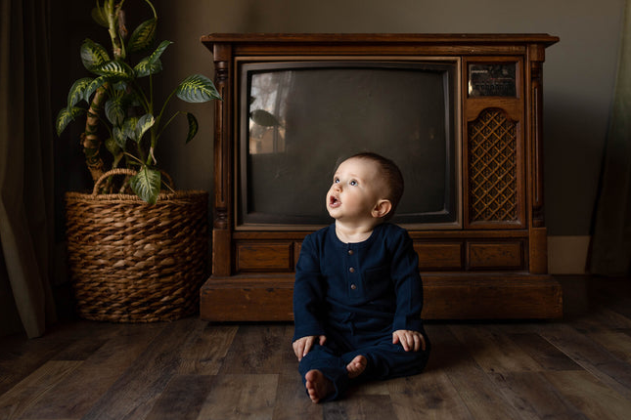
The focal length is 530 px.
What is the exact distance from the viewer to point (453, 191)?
1.69m

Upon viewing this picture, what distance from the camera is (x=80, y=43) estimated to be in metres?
2.24

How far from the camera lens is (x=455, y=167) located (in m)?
1.69

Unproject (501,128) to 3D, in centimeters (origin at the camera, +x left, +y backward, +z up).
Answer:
(-60, -170, 26)

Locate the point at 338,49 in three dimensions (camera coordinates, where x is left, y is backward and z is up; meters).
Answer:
(-0.07, -1.67, 0.51)

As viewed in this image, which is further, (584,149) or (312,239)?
(584,149)

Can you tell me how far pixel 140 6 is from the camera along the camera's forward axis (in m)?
2.26

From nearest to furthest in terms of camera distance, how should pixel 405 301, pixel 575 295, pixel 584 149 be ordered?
pixel 405 301 < pixel 575 295 < pixel 584 149

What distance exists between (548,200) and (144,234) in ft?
5.66

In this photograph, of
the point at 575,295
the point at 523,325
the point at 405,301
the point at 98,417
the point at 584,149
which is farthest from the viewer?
the point at 584,149

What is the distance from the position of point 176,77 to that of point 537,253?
1.61 meters

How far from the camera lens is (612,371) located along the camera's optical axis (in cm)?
123

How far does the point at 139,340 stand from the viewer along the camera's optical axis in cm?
152

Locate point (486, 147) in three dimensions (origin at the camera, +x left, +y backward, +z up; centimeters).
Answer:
(-55, -170, 20)

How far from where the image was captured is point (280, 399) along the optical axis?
110 centimetres

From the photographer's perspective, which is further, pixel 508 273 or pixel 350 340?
pixel 508 273

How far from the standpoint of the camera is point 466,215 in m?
1.68

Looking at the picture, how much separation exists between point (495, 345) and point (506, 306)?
235 millimetres

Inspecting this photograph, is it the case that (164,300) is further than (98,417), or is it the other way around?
(164,300)

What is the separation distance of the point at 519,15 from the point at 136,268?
188 cm

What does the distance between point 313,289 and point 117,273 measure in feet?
2.27

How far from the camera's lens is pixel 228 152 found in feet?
5.47

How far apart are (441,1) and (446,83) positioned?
31.0 inches
